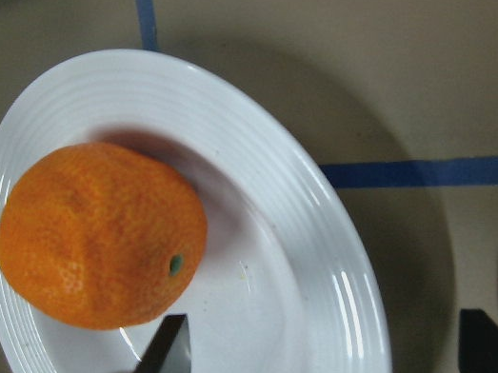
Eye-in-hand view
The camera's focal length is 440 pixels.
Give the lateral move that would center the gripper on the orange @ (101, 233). 3.0 inches left.
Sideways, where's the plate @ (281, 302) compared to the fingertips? 0.6 inches left.
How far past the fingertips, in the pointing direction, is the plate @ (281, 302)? 1.0 inches.
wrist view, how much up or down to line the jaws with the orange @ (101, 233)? 1.4 inches up.
